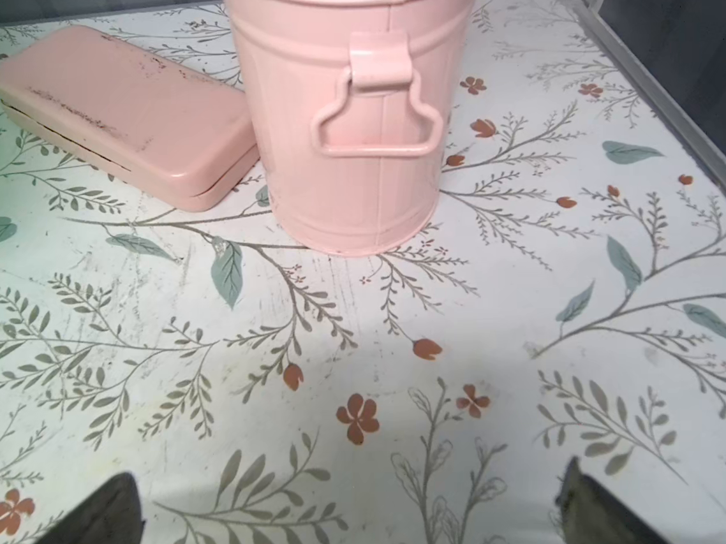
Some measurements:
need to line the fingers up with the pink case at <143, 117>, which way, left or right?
left

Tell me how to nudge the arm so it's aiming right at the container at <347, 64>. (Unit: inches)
left 0.2 inches and up 3.0 inches

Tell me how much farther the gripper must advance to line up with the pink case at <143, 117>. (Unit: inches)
6.7 inches

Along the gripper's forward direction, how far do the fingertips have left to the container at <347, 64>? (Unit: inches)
3.4 inches

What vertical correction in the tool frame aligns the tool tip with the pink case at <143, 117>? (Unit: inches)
up 1.9 inches

